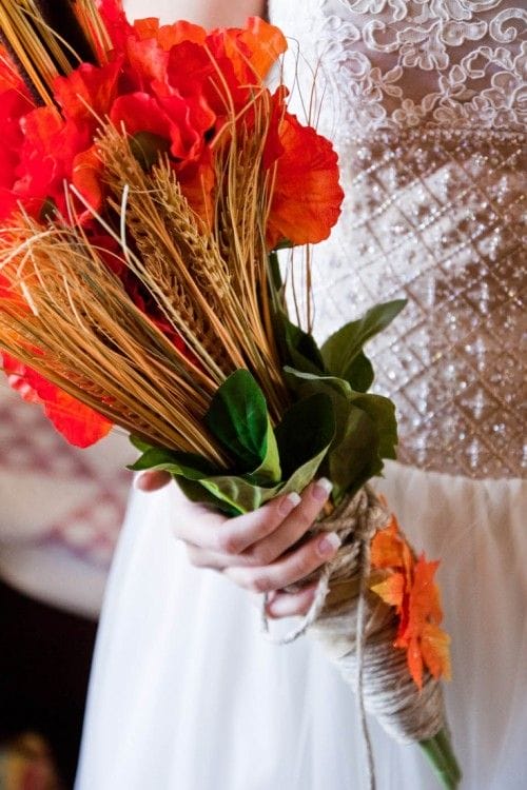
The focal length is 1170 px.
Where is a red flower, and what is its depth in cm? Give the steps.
Pixel: (300, 182)
Endpoints: (280, 95), (307, 243)
Apparent size = sqrt((307 - 280)**2 + (243 - 95)**2) = 150 px
Actual size ~ 9.2 cm
Distance = focal length * actual size / apparent size = 1170 * 9.2 / 150 = 71.8 cm
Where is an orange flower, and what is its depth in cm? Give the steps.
Pixel: (411, 603)
Endpoints: (392, 516), (436, 676)
Apparent size = sqrt((436 - 392)**2 + (676 - 516)**2) = 166 px
Actual size ~ 11.4 cm
Distance = focal length * actual size / apparent size = 1170 * 11.4 / 166 = 80.3 cm
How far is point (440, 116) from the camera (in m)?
0.932
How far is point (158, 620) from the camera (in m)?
0.967
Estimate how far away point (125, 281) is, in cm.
67.1
